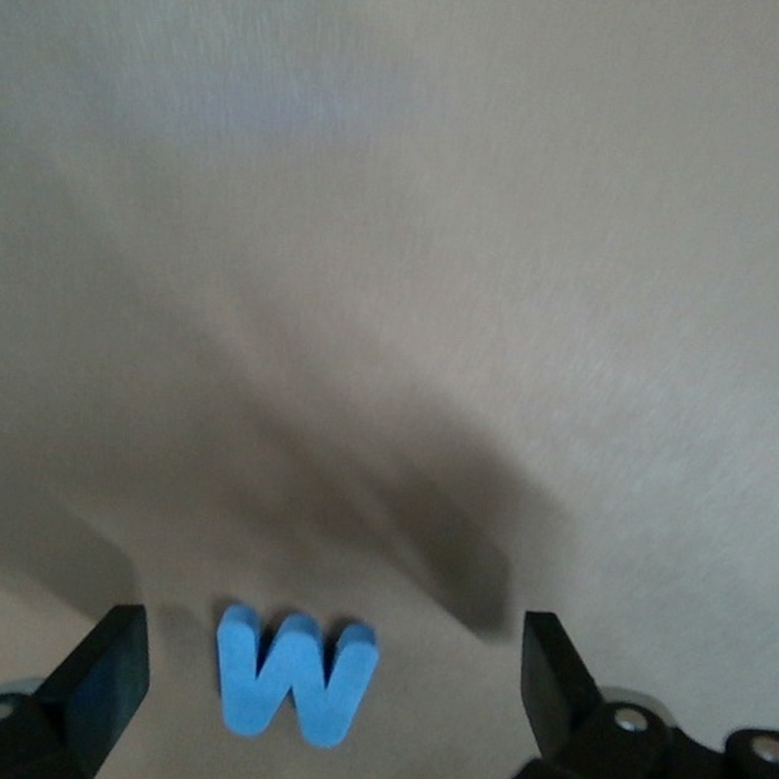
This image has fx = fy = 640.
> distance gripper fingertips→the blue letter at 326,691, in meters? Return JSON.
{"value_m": 0.013}
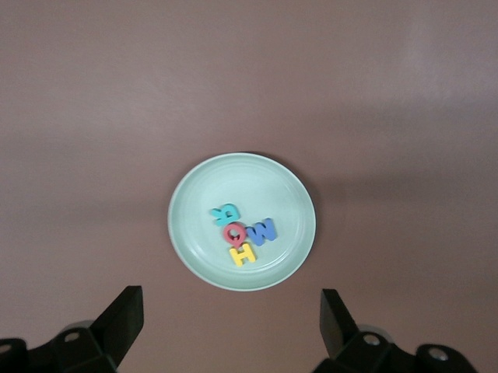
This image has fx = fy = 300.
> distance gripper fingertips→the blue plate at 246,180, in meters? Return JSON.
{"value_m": 0.263}
